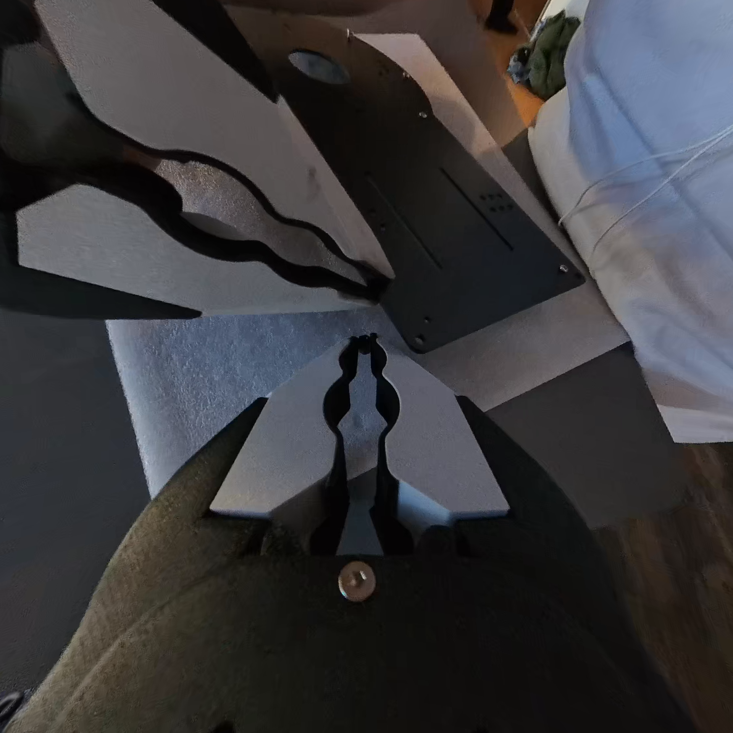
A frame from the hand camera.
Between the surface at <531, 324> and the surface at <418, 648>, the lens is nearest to the surface at <418, 648>.
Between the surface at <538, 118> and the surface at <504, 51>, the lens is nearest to the surface at <538, 118>.
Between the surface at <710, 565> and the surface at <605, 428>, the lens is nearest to the surface at <605, 428>.
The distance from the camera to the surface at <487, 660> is 4.2 centimetres.
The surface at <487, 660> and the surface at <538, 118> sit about 34.0 centimetres from each other.
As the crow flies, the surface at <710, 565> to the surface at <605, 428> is 190.7 centimetres.
